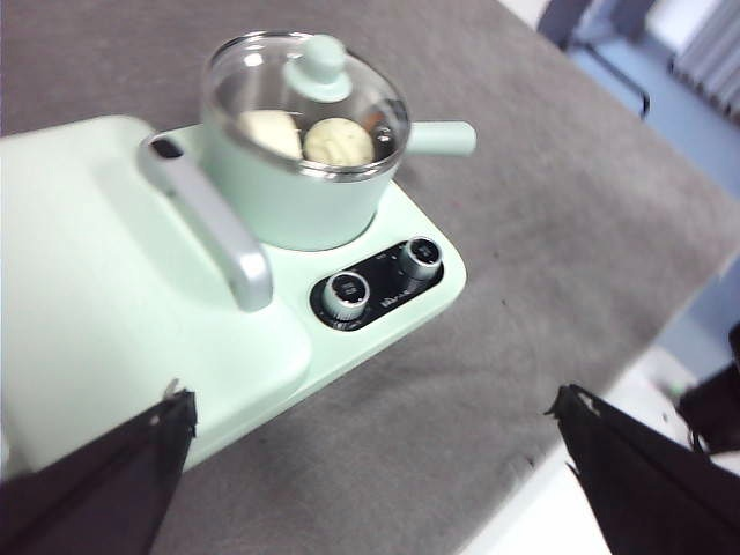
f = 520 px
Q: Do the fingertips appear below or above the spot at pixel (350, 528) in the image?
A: Above.
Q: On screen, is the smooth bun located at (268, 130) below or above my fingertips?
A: Above.
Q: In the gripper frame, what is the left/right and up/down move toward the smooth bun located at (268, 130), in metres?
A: Left 0.081 metres, then up 0.038 metres.
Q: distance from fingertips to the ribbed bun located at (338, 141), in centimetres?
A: 29.5 centimetres.
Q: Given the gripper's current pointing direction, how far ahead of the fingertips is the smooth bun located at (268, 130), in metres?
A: 0.292 metres.
